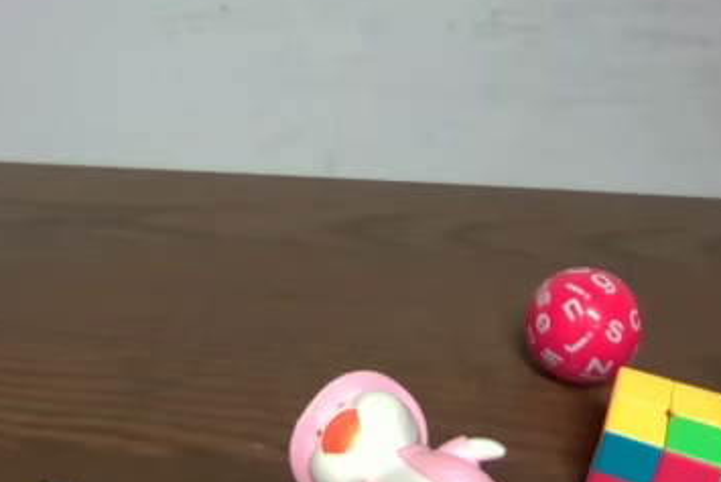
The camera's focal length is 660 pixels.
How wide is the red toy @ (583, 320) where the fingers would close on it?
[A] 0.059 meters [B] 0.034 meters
A
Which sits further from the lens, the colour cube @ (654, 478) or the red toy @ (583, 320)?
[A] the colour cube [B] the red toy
B
